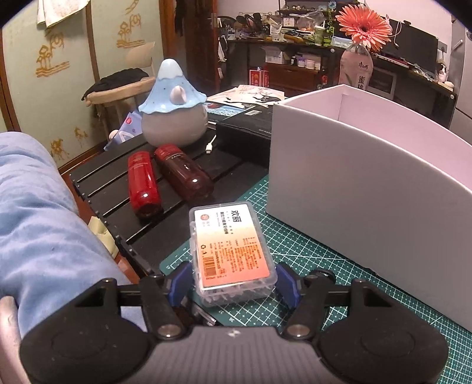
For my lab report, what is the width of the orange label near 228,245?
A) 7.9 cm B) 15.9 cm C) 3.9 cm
C) 3.9 cm
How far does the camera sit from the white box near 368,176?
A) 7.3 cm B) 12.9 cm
B) 12.9 cm
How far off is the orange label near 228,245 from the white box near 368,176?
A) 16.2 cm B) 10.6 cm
B) 10.6 cm
